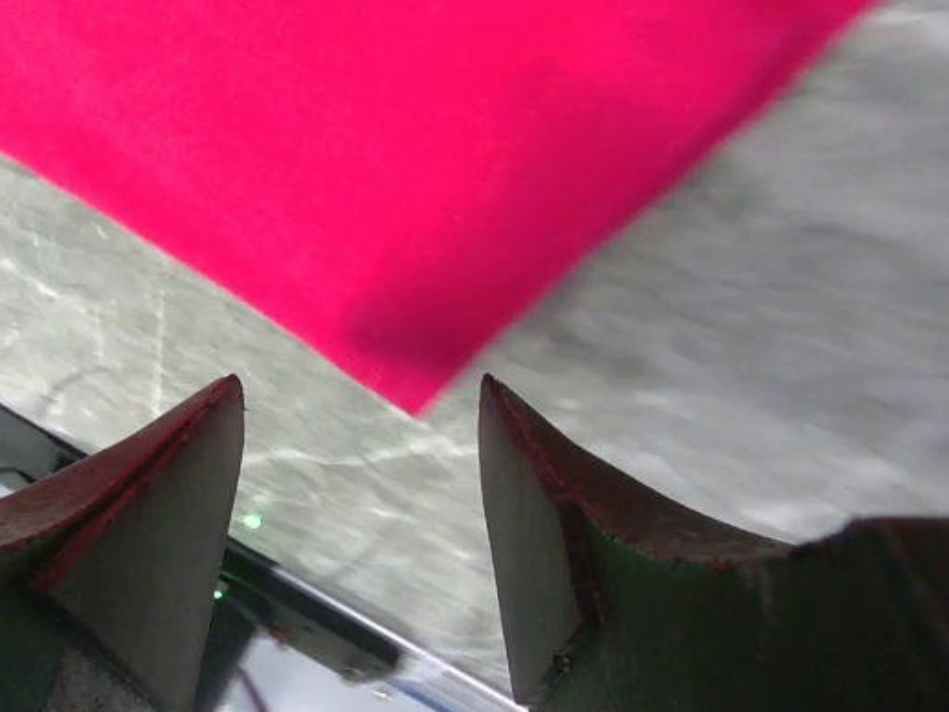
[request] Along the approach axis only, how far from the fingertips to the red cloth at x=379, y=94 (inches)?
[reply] 1.1 in along the approach axis.
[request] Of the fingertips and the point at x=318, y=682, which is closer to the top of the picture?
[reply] The fingertips are nearer the top of the picture than the point at x=318, y=682.
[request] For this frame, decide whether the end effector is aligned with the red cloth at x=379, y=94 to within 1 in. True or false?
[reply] False.
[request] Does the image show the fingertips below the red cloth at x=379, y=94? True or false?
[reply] True.
